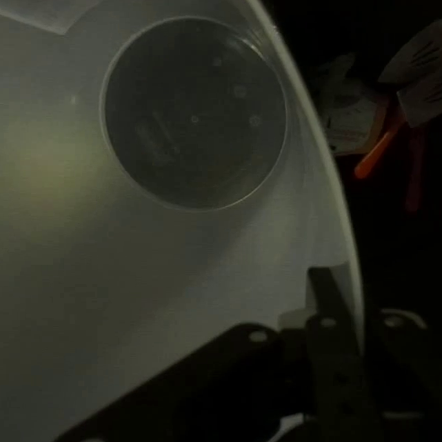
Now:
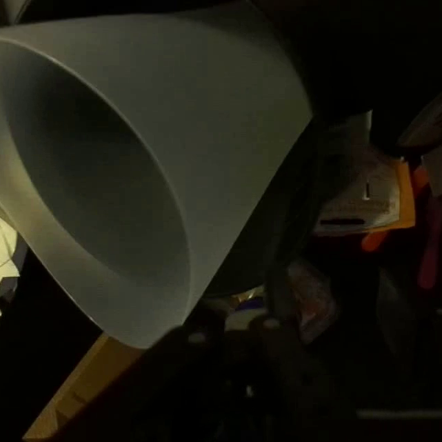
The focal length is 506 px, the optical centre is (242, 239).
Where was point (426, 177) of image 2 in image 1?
[403, 111]
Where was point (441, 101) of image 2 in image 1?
[418, 41]
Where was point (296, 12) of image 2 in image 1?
out of view
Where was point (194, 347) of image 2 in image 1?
on the gripper
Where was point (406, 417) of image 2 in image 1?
on the gripper
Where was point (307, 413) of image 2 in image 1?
on the gripper
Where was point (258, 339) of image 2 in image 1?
on the gripper
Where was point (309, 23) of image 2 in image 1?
out of view
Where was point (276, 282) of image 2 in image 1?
on the gripper
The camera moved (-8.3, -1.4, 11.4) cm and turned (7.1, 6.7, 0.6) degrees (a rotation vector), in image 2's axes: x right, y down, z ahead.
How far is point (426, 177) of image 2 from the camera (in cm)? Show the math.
Same point in image 1: (403, 111)
Lens distortion: small
With the camera's turn undone = (403, 111) rotated by (-7.1, -6.7, -0.6) degrees = (336, 177)
Shift in x = 336 - 426 = -90 px
Pixels from centre = 336 - 242 = 94 px
Depth = (focal length * move right - pixels from centre * move ahead) / shift = (506 * (-8.3) - 94 * 11.4) / (-90) = (-4199.8 - 1071.6) / (-90) = -5271.4 / (-90) = 58.6 cm
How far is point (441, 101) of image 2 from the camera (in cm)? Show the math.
Same point in image 1: (418, 41)
Lens distortion: small
With the camera's turn undone = (418, 41) rotated by (-7.1, -6.7, -0.6) degrees = (347, 114)
Shift in x = 347 - 441 = -94 px
Pixels from centre = 347 - 242 = 105 px
Depth = (focal length * move right - pixels from centre * move ahead) / shift = (506 * (-8.3) - 105 * 11.4) / (-94) = (-4199.8 - 1197) / (-94) = -5396.8 / (-94) = 57.4 cm
